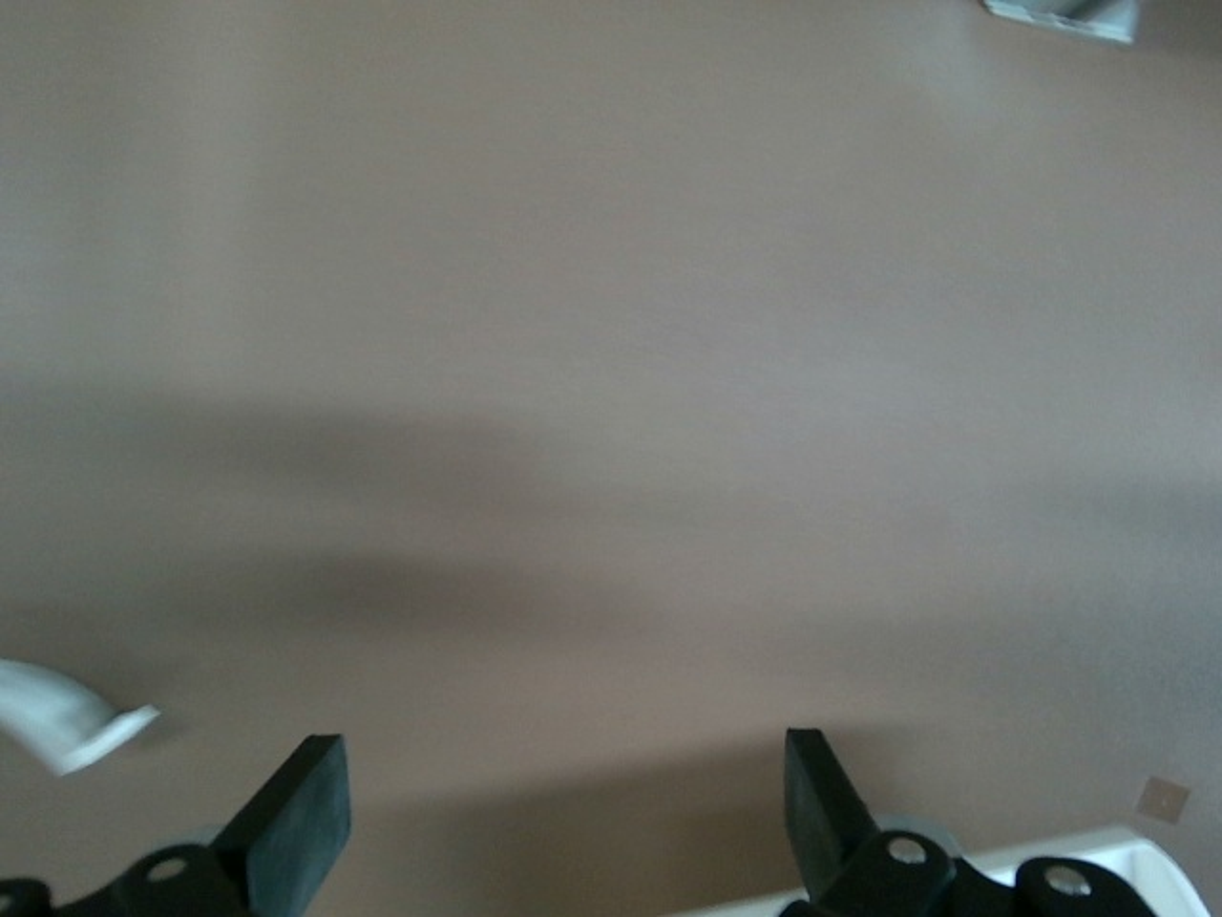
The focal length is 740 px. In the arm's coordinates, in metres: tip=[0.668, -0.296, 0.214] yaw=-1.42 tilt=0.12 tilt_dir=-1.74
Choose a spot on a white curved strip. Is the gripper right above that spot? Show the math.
White curved strip: pixel (52, 715)
Going straight down, the gripper lands at: (548, 534)
Gap right in the picture ≈ -0.238 m
Gap up in the picture ≈ -0.074 m
Picture right, in the arm's axes = (cos(yaw), sin(yaw)) = (cos(-1.42), sin(-1.42)) = (0.150, -0.989)
Picture up, in the arm's axes = (-sin(yaw), cos(yaw)) = (0.989, 0.150)
Move = gap right × picture right + gap up × picture up = -0.238 × (0.150, -0.989) + (-0.074) × (0.989, 0.150) = (-0.109, 0.224) m
Goal = tip + move = (0.668, -0.296) + (-0.109, 0.224) = (0.559, -0.072) m
Length of the move = √((-0.109)² + 0.224²) = 0.249 m
Lined up (within 0.02 m)? 0.249 ≥ 0.02, so no
